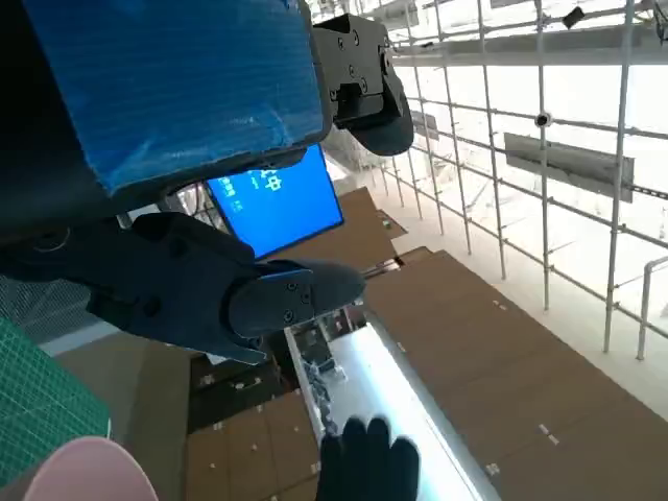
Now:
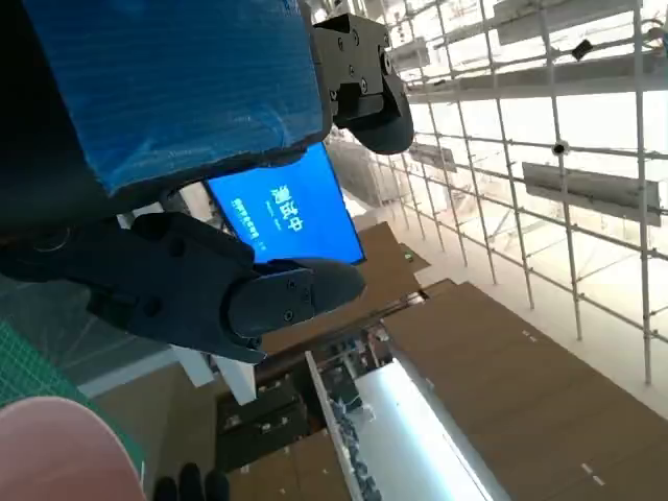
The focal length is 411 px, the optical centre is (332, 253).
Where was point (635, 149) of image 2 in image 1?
[615, 124]
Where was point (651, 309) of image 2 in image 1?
[616, 282]
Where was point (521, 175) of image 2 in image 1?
[502, 146]
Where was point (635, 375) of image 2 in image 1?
[594, 343]
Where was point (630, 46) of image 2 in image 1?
[621, 16]
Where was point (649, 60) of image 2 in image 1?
[638, 32]
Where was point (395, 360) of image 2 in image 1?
[368, 324]
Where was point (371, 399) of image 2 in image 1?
[343, 361]
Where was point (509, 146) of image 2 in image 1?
[493, 115]
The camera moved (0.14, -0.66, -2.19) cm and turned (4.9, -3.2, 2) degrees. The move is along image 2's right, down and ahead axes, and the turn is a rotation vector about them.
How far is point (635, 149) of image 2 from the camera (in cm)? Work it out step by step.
Same point in image 1: (615, 124)
Lens distortion: small
With the camera's turn undone = (615, 124) rotated by (-4.9, 3.2, -2) degrees = (638, 147)
Shift in x = 638 - 635 = 3 px, too small to triangulate
Estimated depth ≈ 239.1 cm
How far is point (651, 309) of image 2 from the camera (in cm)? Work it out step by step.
Same point in image 1: (616, 282)
Lens distortion: small
With the camera's turn undone = (616, 282) rotated by (-4.9, 3.2, -2) degrees = (656, 309)
Shift in x = 656 - 651 = 5 px, too small to triangulate
Estimated depth ≈ 259.5 cm
